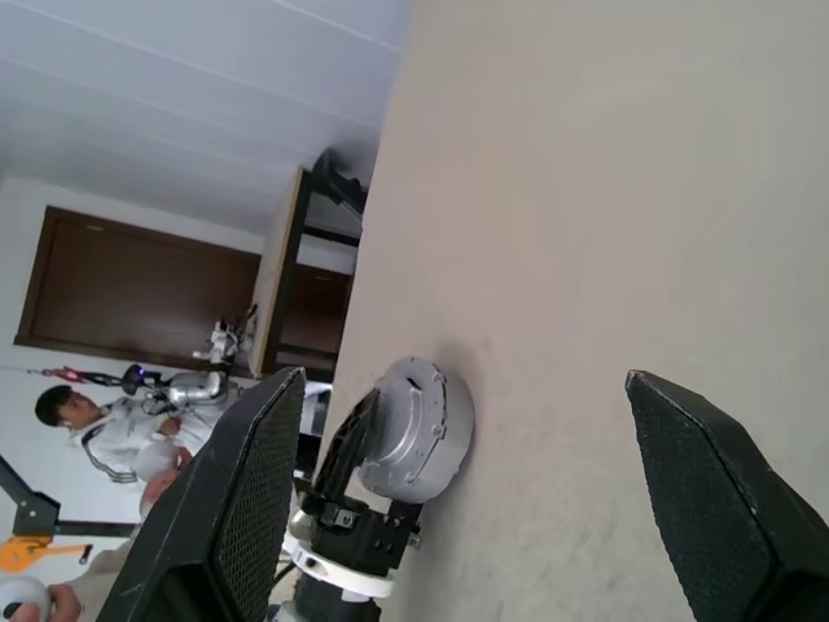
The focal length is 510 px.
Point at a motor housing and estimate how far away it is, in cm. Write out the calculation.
Position in the image: (417, 426)
Endpoints: (404, 501), (429, 361)
Span in the image = sqrt((429 - 404)**2 + (501 - 361)**2) = 142 px
Real span ~ 8.7 cm
Distance = focal length * real span / span in the image = 510 * 8.7 / 142 = 31.2 cm
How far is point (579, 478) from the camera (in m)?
0.215
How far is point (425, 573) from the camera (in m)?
0.329
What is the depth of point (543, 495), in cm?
23.6
